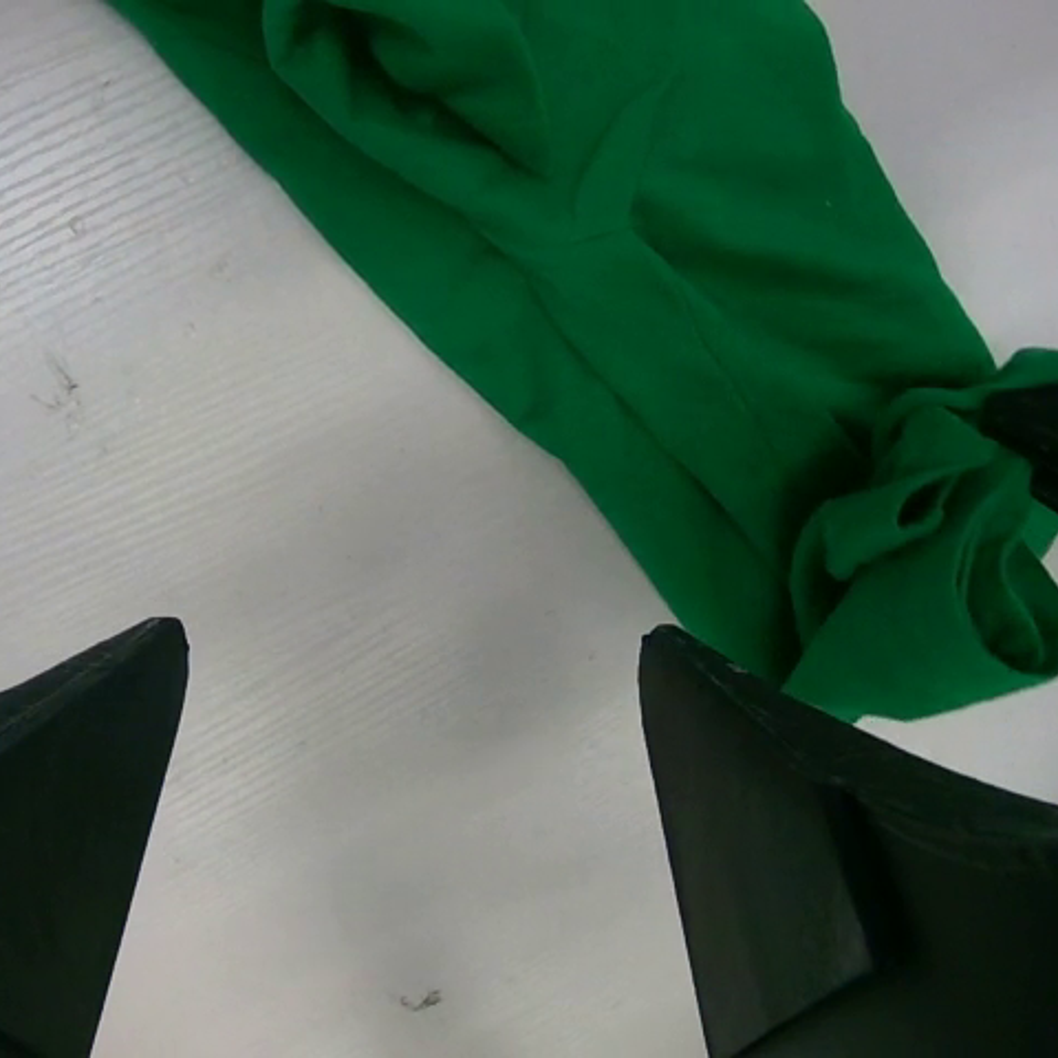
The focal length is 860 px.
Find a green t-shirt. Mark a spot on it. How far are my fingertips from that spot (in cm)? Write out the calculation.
Where the fingertips would meet: at (405, 641), depth ≈ 14.9 cm
Green t-shirt: at (668, 265), depth ≈ 28.1 cm
Ahead = object depth − fingertip depth = 28.1 − 14.9 = 13.2 cm
Right of the fingertips ≈ 8.1 cm
Down from the fingertips ≈ -10.8 cm
Distance = √(ahead² + right² + down²) = √(13.2² + 8.1² + (-10.8)²) = 18.9 cm
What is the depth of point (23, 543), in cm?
27.0
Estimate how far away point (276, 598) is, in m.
0.295
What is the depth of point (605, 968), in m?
0.371
